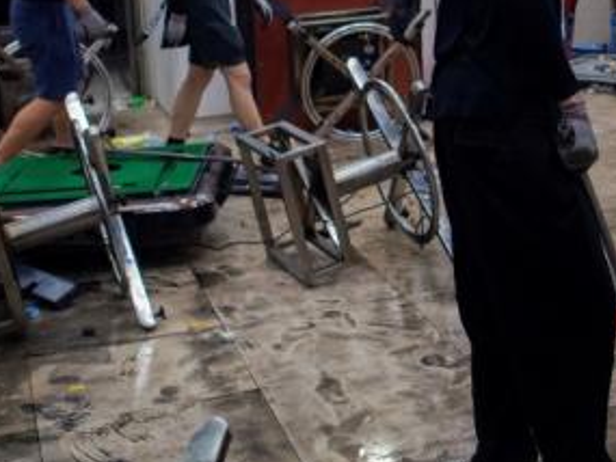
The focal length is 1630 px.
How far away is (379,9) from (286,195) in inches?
103

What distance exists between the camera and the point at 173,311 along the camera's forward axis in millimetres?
5917

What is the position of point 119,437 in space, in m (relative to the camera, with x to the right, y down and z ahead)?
(-0.51, 0.57, 4.75)

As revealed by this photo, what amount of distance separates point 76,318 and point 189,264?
72 centimetres

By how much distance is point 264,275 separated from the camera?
6304 millimetres

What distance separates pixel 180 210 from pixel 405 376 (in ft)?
5.54

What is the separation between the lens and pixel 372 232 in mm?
6761

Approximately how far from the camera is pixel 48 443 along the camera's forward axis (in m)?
4.73

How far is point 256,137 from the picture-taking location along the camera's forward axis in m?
6.33

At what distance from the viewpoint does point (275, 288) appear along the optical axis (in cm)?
611

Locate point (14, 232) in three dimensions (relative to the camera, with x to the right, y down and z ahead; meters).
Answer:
(-0.99, 0.00, 5.84)

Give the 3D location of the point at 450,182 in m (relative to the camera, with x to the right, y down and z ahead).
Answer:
(0.32, -0.11, 3.70)

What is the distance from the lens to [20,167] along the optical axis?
717 centimetres

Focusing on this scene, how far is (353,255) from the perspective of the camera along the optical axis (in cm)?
634

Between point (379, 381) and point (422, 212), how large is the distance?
160 centimetres

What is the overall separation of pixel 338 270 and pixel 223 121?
344cm

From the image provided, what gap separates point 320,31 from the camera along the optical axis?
8430mm
